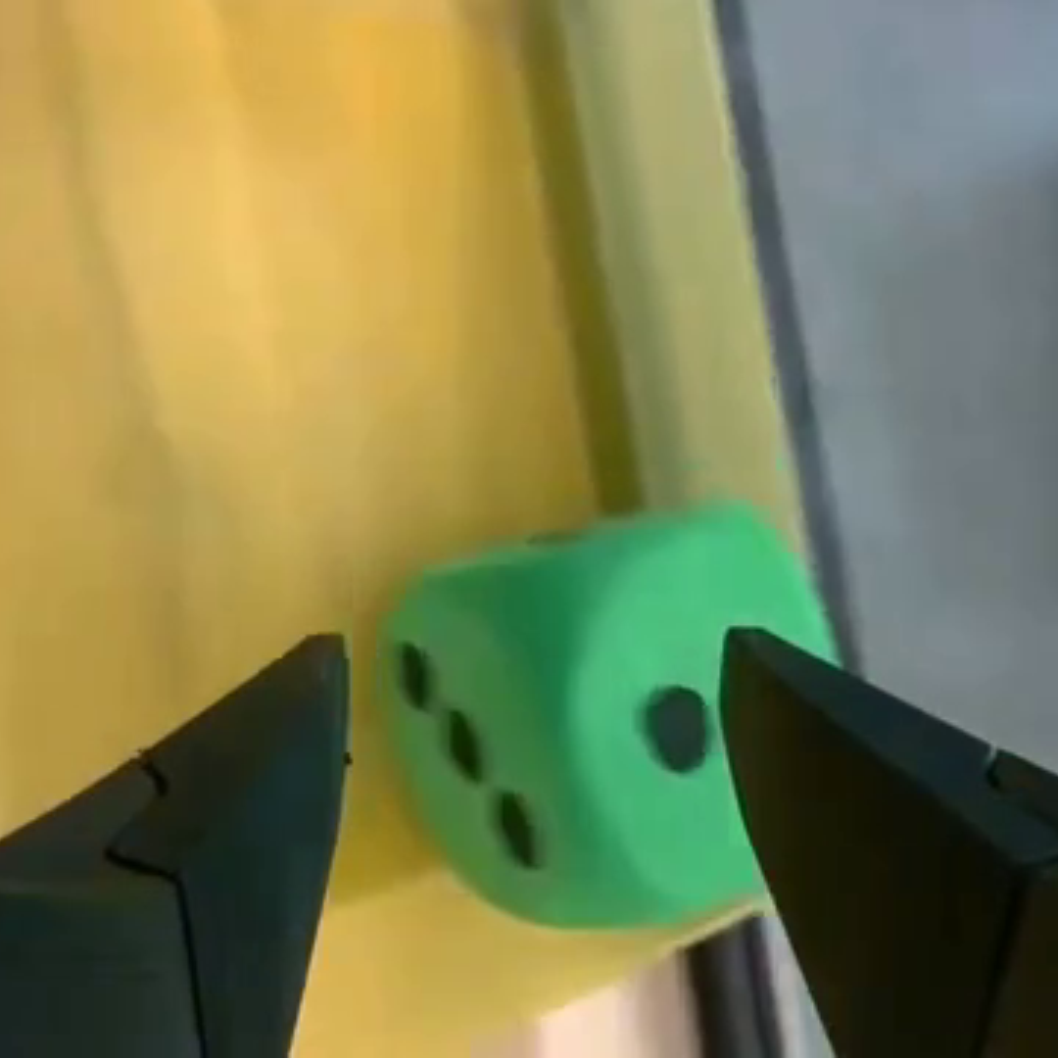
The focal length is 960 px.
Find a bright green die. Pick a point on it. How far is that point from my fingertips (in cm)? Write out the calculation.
Where the fingertips would meet: pixel (561, 689), depth ~ 10.9 cm
Bright green die: pixel (551, 645), depth ~ 18.2 cm
Ahead = object depth - fingertip depth = 18.2 - 10.9 = 7.3 cm
Right of the fingertips ~ 0.5 cm
Down from the fingertips ~ 0.4 cm
Distance = sqrt(ahead**2 + right**2 + down**2) = sqrt(7.3**2 + 0.5**2 + 0.4**2) = 7.3 cm
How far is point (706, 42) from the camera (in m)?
0.24
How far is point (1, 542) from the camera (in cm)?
20.6
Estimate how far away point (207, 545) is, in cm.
22.8
